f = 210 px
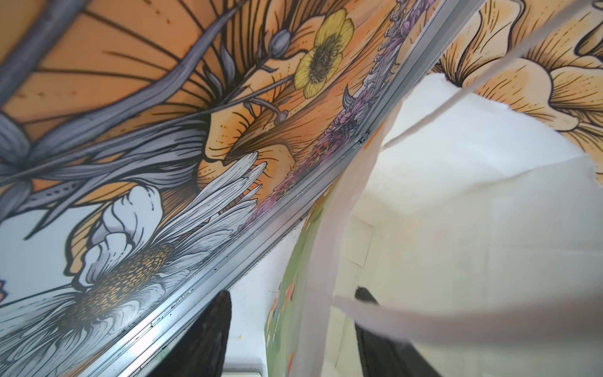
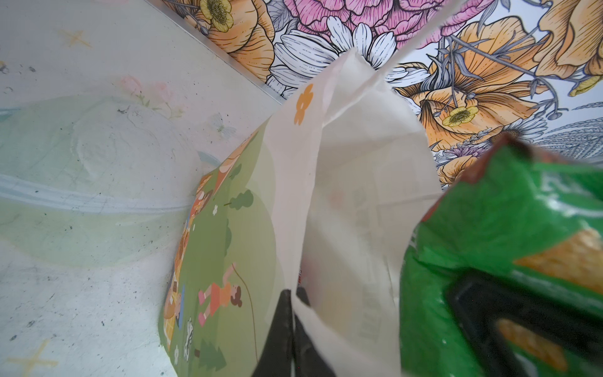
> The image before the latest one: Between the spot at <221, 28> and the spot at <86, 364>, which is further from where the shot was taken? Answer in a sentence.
The more distant is the spot at <86, 364>.
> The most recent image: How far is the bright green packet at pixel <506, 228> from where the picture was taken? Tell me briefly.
Depth: 2.6 inches.
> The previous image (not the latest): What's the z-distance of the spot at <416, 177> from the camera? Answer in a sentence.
That's 8.8 inches.
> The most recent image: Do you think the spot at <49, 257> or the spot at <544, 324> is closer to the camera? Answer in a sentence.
The spot at <544, 324> sits closer.
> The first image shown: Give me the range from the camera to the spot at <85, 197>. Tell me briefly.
Depth: 3.9 inches.
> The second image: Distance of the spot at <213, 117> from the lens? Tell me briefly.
Roughly 14.0 inches.
